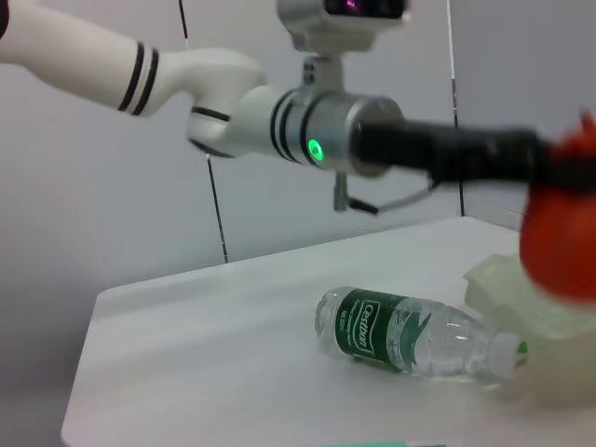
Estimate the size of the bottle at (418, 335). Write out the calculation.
True span ~ 18.5 cm
Opposite edges: (315, 313), (523, 359)
Span in pixels = sqrt((523 - 315)**2 + (359 - 313)**2) = 213 px
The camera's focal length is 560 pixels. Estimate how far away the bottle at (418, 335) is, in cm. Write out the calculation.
Distance = focal length * true span / span in pixels = 560 * 18.5 / 213 = 48.6 cm
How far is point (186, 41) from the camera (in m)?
0.84
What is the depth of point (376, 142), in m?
0.41
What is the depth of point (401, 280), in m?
0.70
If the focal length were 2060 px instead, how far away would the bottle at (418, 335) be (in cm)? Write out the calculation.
Distance = focal length * true span / span in pixels = 2060 * 18.5 / 213 = 178.9 cm
